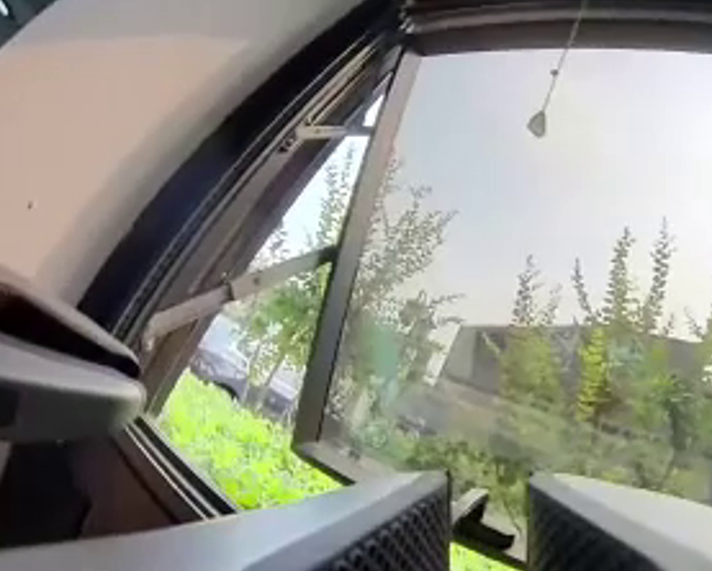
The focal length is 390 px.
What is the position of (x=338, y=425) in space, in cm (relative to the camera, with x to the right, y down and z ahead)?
(-3.8, 24.4, 68.4)

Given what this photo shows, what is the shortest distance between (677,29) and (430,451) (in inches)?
29.12

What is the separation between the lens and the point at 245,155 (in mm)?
503

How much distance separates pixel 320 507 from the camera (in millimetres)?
87

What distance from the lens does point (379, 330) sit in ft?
2.144

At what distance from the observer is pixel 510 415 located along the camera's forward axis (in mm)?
496

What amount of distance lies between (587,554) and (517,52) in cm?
71.2

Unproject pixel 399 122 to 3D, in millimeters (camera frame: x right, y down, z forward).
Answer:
(69, -301, 692)

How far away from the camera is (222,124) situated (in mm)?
512

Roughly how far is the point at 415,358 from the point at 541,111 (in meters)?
0.438

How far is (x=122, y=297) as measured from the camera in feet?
1.471

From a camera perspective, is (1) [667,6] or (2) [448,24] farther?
(2) [448,24]

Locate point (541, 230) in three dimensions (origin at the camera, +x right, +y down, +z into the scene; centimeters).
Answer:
(25.6, -8.0, 50.1)

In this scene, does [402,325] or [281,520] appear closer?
[281,520]

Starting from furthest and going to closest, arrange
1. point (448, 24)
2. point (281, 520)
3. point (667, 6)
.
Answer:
point (448, 24)
point (667, 6)
point (281, 520)

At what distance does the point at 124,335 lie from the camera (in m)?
0.438

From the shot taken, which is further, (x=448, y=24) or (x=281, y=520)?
(x=448, y=24)

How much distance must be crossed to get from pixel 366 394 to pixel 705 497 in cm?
52.6

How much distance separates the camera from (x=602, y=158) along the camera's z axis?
0.455m

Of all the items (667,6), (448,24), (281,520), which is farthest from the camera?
(448,24)

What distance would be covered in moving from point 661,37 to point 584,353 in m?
0.489

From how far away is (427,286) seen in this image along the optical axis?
60.6 centimetres

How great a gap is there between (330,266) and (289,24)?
38.5 cm
